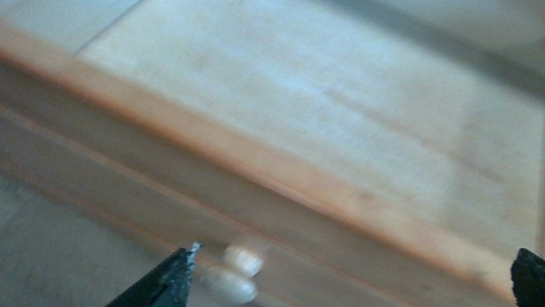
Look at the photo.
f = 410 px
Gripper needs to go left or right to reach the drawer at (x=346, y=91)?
Right

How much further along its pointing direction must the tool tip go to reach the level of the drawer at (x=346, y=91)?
22.0 cm

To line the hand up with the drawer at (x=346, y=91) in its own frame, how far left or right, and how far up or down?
1.7 cm right, then 3.4 cm down

